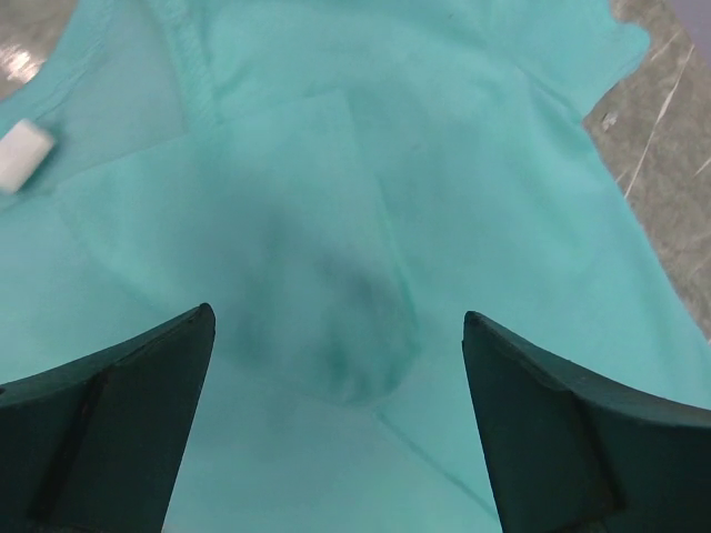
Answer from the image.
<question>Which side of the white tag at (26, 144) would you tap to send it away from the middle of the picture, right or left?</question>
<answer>Right</answer>
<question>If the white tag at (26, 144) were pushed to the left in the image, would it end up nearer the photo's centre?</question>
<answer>No</answer>
